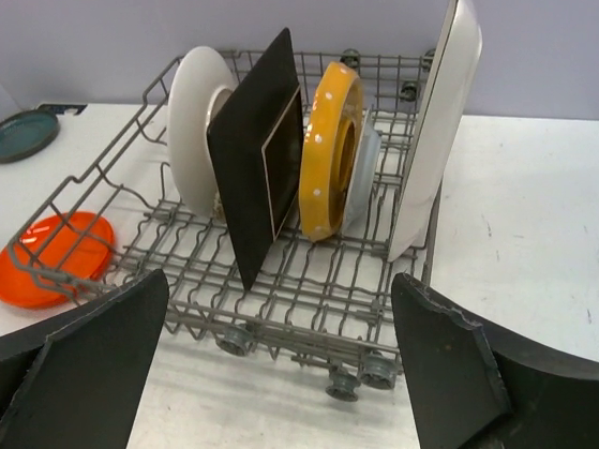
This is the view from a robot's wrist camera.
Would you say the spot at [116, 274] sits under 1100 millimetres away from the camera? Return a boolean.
True
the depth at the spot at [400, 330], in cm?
13.7 centimetres
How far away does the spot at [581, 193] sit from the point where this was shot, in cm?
51.6 centimetres
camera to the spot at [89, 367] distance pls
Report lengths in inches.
3.6 inches
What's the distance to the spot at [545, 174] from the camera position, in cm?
54.4 centimetres
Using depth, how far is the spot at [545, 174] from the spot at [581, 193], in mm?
48 millimetres
